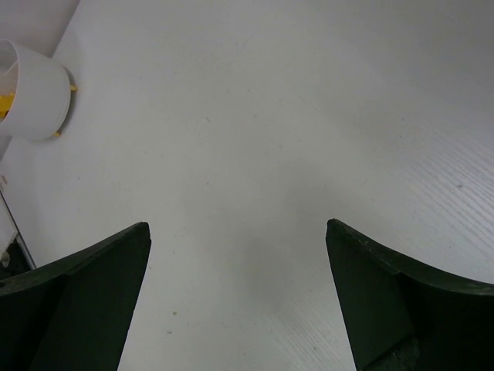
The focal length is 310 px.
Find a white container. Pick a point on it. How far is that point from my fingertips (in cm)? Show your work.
Where the fingertips would meet: pixel (237, 227), depth ≈ 14.9 cm
White container: pixel (40, 81), depth ≈ 47.1 cm
Ahead = object depth − fingertip depth = 47.1 − 14.9 = 32.2 cm
Right of the fingertips ≈ -32.0 cm
Down from the fingertips ≈ -18.5 cm
Total distance = √(ahead² + right² + down²) = √(32.2² + (-32.0)² + (-18.5)²) = 49.0 cm
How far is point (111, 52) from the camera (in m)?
0.494
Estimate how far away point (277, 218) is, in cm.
33.3
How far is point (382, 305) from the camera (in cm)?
8.7
